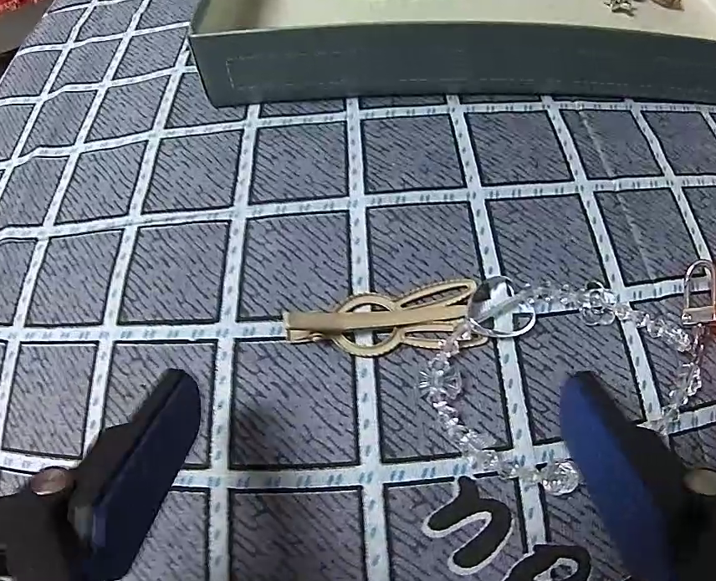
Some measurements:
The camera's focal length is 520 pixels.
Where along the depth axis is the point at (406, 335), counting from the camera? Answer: 5.6 in
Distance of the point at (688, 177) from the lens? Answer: 6.5 in
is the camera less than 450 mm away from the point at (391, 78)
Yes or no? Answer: Yes
